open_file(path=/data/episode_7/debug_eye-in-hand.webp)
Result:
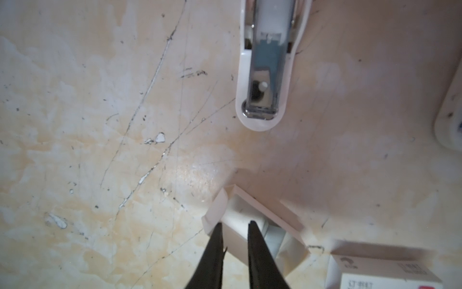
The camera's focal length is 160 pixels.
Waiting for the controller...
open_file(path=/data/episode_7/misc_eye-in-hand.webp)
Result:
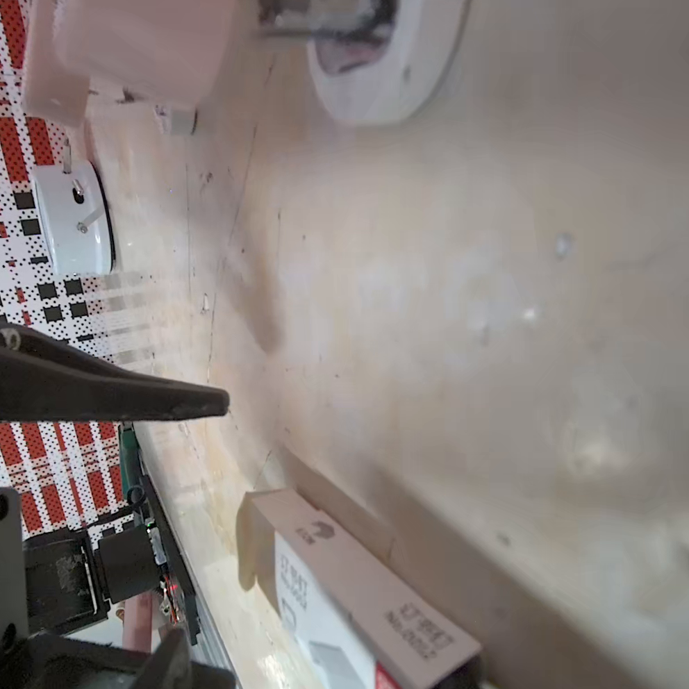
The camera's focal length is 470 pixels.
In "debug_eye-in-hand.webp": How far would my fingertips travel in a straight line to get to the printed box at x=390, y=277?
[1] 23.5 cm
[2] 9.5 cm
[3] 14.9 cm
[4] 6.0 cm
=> 2
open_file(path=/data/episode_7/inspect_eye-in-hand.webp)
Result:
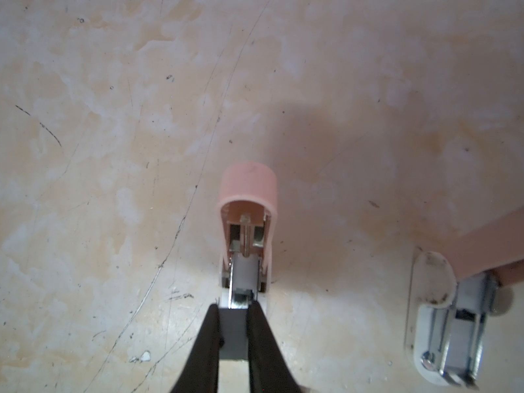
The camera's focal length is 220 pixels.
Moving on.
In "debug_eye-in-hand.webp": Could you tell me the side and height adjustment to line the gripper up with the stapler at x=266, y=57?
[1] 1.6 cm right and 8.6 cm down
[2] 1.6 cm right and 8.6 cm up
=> 2
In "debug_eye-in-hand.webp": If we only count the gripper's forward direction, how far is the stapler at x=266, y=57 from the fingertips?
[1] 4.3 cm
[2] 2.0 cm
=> 2
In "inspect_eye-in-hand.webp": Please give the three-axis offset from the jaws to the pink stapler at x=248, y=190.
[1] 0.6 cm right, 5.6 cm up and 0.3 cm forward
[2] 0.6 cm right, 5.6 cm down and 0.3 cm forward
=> 1
